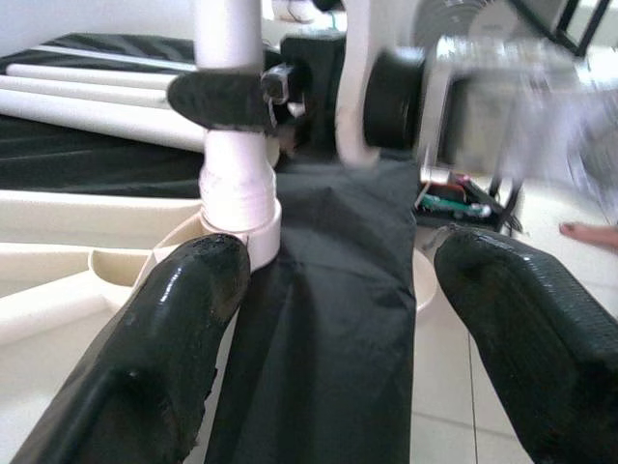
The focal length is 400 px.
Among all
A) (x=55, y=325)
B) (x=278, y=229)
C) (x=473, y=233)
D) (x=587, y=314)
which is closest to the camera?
(x=587, y=314)

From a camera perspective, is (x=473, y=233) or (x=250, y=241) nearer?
(x=473, y=233)

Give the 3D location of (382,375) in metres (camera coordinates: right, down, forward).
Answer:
(0.043, 0.088, 0.242)

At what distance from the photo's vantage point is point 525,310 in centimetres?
6.7

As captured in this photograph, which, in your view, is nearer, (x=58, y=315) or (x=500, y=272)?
(x=500, y=272)

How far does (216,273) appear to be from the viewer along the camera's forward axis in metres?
0.081

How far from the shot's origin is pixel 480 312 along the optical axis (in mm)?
82

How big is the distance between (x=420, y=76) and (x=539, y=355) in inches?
4.64

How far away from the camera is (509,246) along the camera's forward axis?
76 mm

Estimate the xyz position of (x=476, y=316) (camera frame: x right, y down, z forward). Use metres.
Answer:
(0.035, 0.018, 0.083)

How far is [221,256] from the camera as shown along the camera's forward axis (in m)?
0.084

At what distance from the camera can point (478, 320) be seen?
83 millimetres

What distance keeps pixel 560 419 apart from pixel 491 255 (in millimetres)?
30

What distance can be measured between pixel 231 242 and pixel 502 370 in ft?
0.203

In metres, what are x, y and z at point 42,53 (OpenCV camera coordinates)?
(-0.448, -0.296, 0.647)

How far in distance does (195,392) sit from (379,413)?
184 mm

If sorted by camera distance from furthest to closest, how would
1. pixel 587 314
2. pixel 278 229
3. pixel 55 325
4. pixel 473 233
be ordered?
pixel 278 229
pixel 55 325
pixel 473 233
pixel 587 314

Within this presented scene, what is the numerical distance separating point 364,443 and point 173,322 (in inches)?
7.39

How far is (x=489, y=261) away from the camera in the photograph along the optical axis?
7.8cm

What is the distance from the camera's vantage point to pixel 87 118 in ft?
1.427

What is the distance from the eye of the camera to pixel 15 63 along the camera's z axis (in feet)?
1.985

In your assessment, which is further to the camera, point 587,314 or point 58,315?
point 58,315

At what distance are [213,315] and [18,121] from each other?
1.716ft
